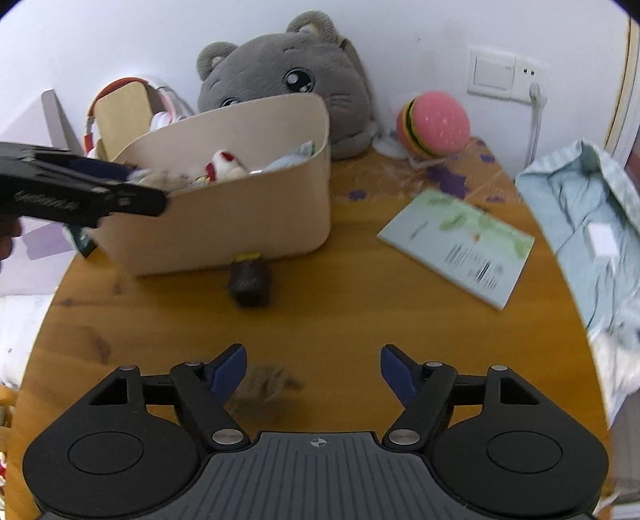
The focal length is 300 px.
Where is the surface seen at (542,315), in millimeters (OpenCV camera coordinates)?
(215, 36, 224)

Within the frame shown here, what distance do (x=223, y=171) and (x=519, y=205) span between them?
1.317 feet

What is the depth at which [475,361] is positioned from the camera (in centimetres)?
21.5

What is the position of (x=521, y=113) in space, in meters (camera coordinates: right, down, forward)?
(0.362, -0.293, 0.376)

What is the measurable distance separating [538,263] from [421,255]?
0.140m

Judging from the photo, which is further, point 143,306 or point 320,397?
point 143,306

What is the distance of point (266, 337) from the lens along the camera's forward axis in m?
0.261

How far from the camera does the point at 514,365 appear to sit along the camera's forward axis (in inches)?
8.04

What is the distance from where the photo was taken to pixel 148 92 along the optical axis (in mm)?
376

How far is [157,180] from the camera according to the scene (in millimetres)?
315

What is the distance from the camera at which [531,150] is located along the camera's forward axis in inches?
16.82

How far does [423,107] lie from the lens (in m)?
0.304

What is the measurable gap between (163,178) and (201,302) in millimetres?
170

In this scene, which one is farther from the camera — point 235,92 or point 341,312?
point 235,92

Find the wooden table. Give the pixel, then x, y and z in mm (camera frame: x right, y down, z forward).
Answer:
(360, 320), at (36, 38, 258)

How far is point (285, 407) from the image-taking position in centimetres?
22.0

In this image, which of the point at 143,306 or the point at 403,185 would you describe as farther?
the point at 403,185

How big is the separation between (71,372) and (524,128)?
0.802m
